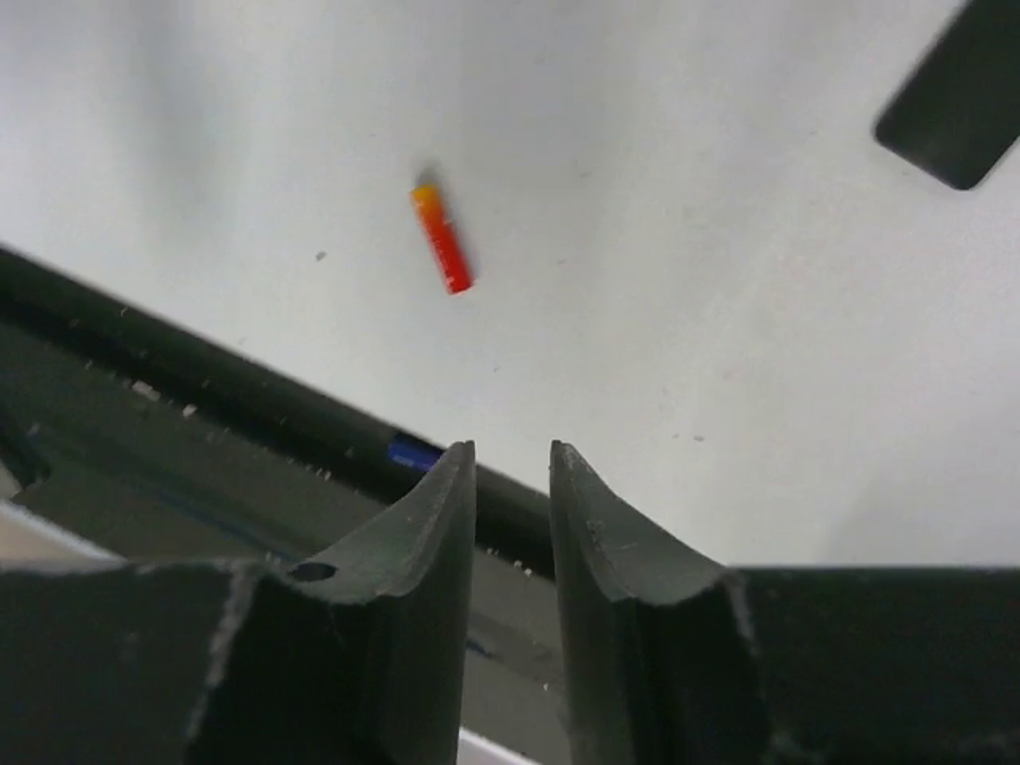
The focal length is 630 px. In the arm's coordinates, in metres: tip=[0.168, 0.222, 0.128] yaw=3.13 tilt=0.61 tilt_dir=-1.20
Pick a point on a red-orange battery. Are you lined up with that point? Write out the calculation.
Red-orange battery: at (426, 198)
Going straight down, the gripper lands at: (586, 341)
Offset right in the image ~ -0.061 m
Offset up in the image ~ 0.055 m
Image right, in the arm's axes = (cos(yaw), sin(yaw)) = (cos(3.13), sin(3.13)) = (-1.000, 0.012)
Image up, in the arm's axes = (-sin(yaw), cos(yaw)) = (-0.012, -1.000)
Move = offset right * image right + offset up * image up = -0.061 * (-1.000, 0.012) + 0.055 * (-0.012, -1.000) = (0.060, -0.056) m
New position = tip + move = (0.168, 0.222) + (0.060, -0.056) = (0.228, 0.166) m
Distance to move = sqrt(0.060**2 + (-0.056)**2) = 0.082 m
Lined up (within 0.02 m)? 0.082 >= 0.02, so no
